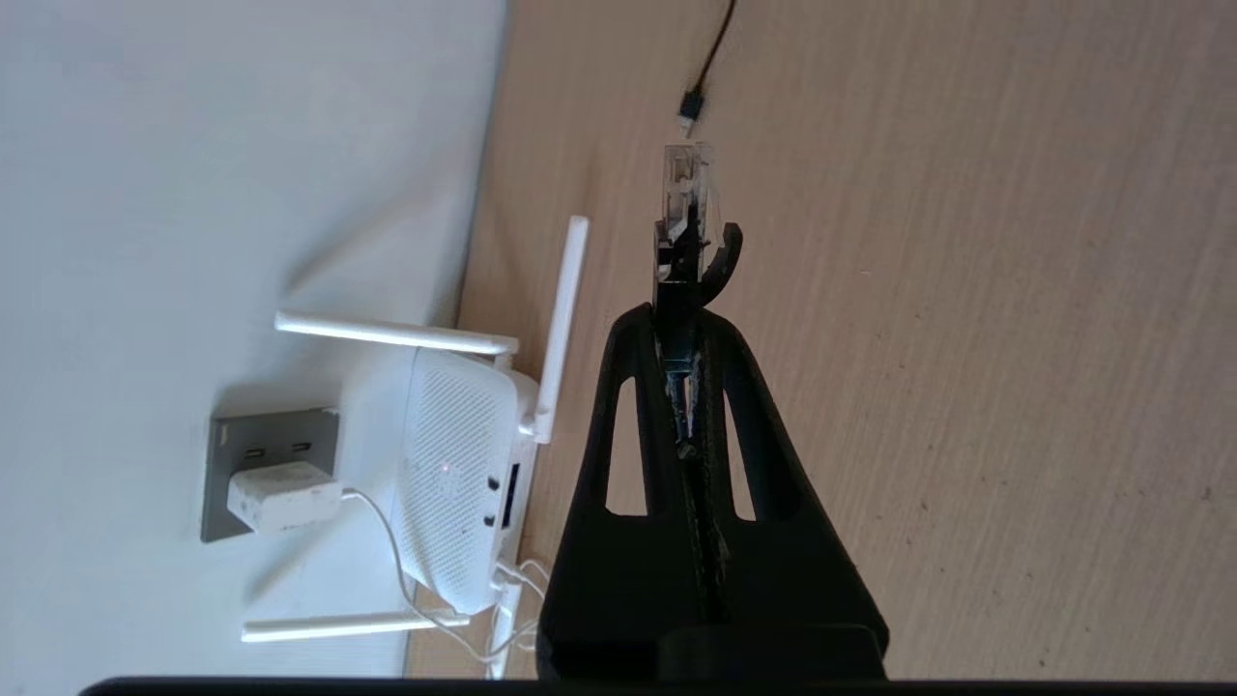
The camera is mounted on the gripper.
How many millimetres is the white adapter from the camera along each axis? The axes are x right, y down, z forward; give signed x, y, z.
[-225, 94, 418]

Report x, y, z in millimetres for the dark grey wall socket, relative to the camera, with axes x right, y down, z forward.
[-241, 54, 431]

What is the position of the router in millimetres, measured from the camera along the axes x right, y down, z forward?
[-142, 111, 544]

